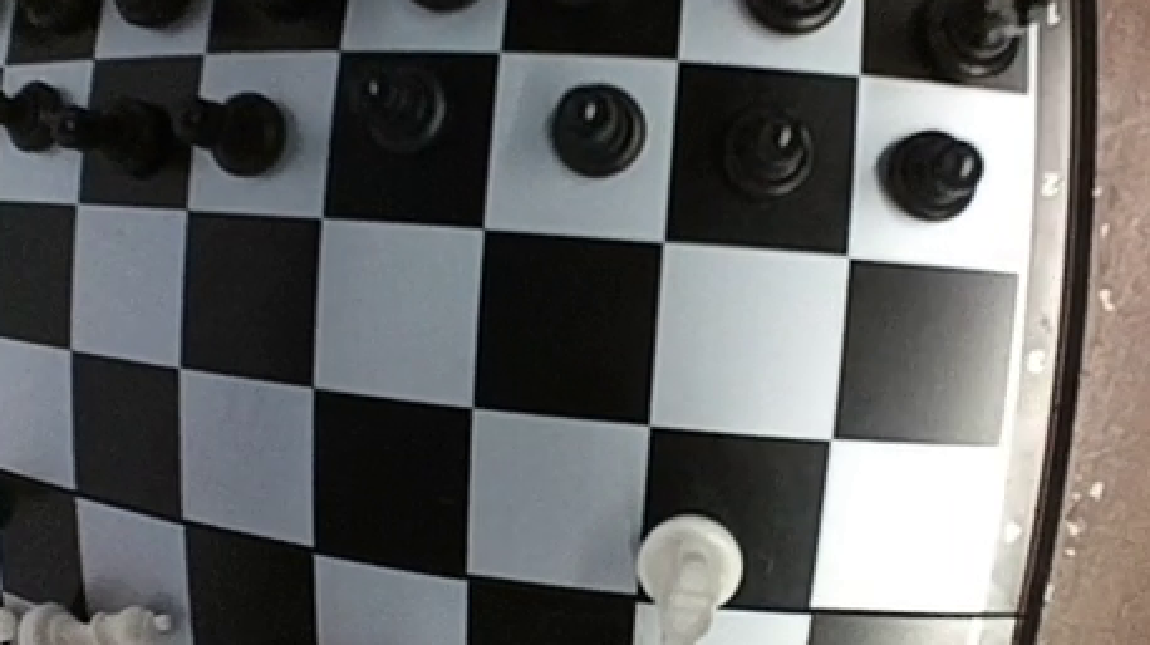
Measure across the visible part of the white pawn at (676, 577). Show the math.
True size ≈ 1.6 cm
Edges: (641, 552), (717, 607)
Apparent size = √((717 - 641)² + (607 - 552)²) = 94 px
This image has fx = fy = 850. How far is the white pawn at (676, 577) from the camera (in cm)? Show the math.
Distance = focal length × true size / apparent size = 850 × 1.6 / 94 = 14.5 cm
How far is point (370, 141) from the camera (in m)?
0.147
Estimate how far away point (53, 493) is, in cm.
15.5
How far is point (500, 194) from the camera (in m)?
0.145
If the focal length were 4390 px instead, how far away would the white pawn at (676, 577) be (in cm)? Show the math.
Distance = focal length × true size / apparent size = 4390 × 1.6 / 94 = 74.7 cm
